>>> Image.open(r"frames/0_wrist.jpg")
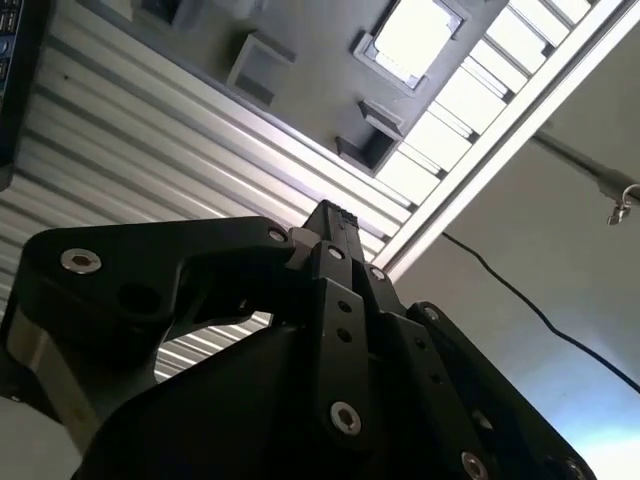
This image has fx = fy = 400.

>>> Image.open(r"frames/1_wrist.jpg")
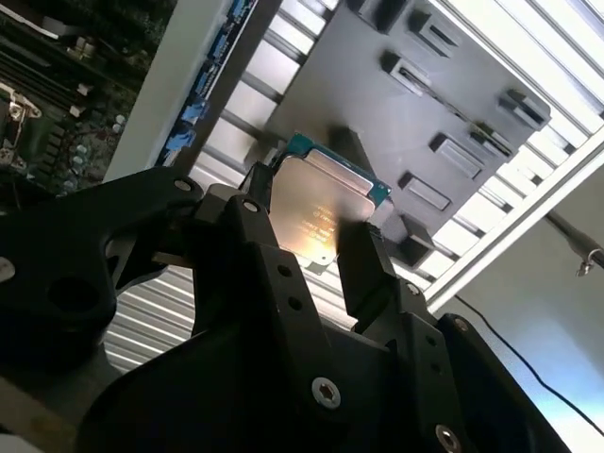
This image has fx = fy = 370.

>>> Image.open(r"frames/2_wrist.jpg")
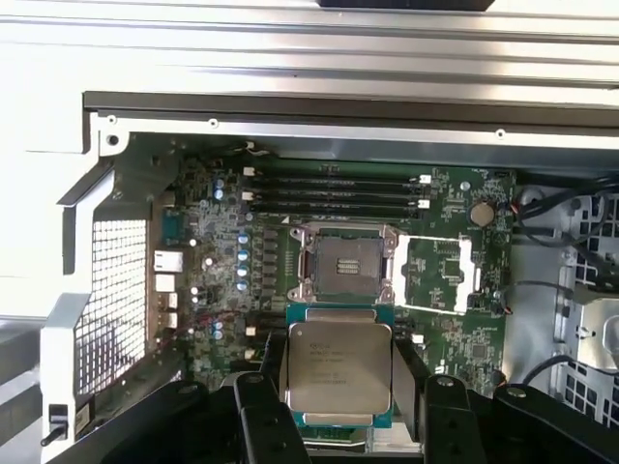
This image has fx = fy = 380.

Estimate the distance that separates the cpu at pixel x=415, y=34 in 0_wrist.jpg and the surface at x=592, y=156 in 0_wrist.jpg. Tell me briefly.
Roughly 124.1 centimetres.

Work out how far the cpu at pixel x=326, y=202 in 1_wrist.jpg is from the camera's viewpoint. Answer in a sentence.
That's 13.8 centimetres.

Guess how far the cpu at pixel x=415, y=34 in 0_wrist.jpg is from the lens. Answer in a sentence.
The cpu at pixel x=415, y=34 in 0_wrist.jpg sits about 27.1 centimetres away.

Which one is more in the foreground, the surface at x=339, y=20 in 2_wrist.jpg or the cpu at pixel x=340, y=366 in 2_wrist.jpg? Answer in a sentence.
The cpu at pixel x=340, y=366 in 2_wrist.jpg is the nearer one.

